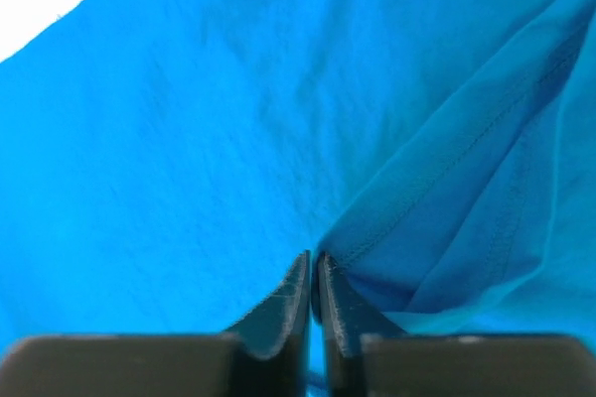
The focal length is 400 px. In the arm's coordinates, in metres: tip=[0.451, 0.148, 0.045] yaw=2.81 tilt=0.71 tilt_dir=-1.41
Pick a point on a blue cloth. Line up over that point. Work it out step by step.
Blue cloth: pixel (433, 125)
Going straight down, the gripper lands at: (324, 255)
Gap right in the image ≈ 0.039 m
Gap up in the image ≈ 0.050 m
Image right, in the arm's axes = (cos(yaw), sin(yaw)) = (cos(2.81), sin(2.81)) = (-0.946, 0.326)
Image up, in the arm's axes = (-sin(yaw), cos(yaw)) = (-0.326, -0.946)
Move = gap right × image right + gap up × image up = 0.039 × (-0.946, 0.326) + 0.050 × (-0.326, -0.946) = (-0.053, -0.035) m
Target = tip + move = (0.451, 0.148) + (-0.053, -0.035) = (0.398, 0.113) m
Length of the move = √((-0.053)² + (-0.035)²) = 0.064 m
Lined up already (within 0.02 m)? 0.064 ≥ 0.02, so no
